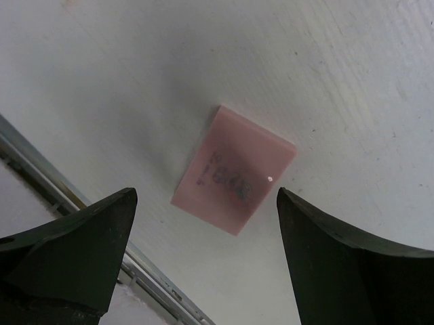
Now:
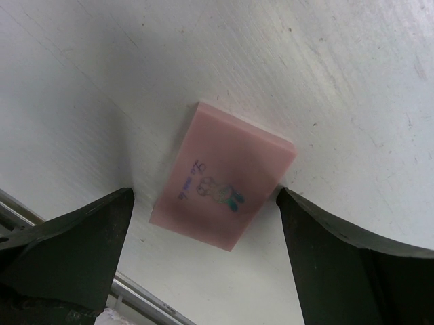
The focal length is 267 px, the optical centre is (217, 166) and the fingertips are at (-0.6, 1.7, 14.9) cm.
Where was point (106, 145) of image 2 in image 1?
[143, 136]
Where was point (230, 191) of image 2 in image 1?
[240, 181]
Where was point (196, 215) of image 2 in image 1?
[210, 200]
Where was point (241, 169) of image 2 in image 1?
[250, 163]
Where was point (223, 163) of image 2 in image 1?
[236, 156]
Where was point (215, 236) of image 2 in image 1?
[224, 221]
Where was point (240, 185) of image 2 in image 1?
[249, 176]
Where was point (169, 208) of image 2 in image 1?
[187, 191]
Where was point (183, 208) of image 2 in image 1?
[199, 192]
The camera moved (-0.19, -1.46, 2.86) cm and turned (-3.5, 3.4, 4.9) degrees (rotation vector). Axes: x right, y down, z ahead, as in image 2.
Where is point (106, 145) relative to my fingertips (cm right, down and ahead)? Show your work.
In image 1: (143, 136)
Lens distortion: small
Corrected for the turn = (143, 136) rotated by (3.5, -3.4, -4.9) degrees = (122, 126)
Shift in y = 126 - 145 = -19 px
Pixels from centre = 126 - 166 = -40 px
Depth = (focal length * move down - pixels from centre * move ahead) / shift = (267 * (-1.46) - (-40) * 2.86) / (-19) = (-389.82 - (-114.4)) / (-19) = -275.42 / (-19) = 14.5 cm
Right of the camera = (x - centre x) * depth / focal length = (106 - 217) * 14.5 / 267 = -6.0 cm
Down from the camera = (y - centre y) * depth / focal length = (145 - 166) * 14.5 / 267 = -1.1 cm
From the fingertips = (right, down, depth) - fingertips = (-6.0, -1.1, 14.5) - (-0.6, 1.7, 14.9) = (-5.4, -2.8, -0.4) cm
If I closed now, would that point be between the fingertips? no
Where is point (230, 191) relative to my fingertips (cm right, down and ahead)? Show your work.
In image 1: (240, 181)
Lens distortion: small
Corrected for the turn = (240, 181) rotated by (3.5, -3.4, -4.9) degrees = (225, 163)
Shift in y = 163 - 191 = -28 px
Pixels from centre = 163 - 166 = -3 px
Depth = (focal length * move down - pixels from centre * move ahead) / shift = (267 * (-1.46) - (-3) * 2.86) / (-28) = (-389.82 - (-8.58)) / (-28) = -381.24 / (-28) = 13.6 cm
Right of the camera = (x - centre x) * depth / focal length = (230 - 217) * 13.6 / 267 = 0.7 cm
Down from the camera = (y - centre y) * depth / focal length = (191 - 166) * 13.6 / 267 = 1.3 cm
From the fingertips = (right, down, depth) - fingertips = (0.7, 1.3, 13.6) - (-0.6, 1.7, 14.9) = (1.3, -0.4, -1.3) cm
If I closed now, would that point be between the fingertips? maybe
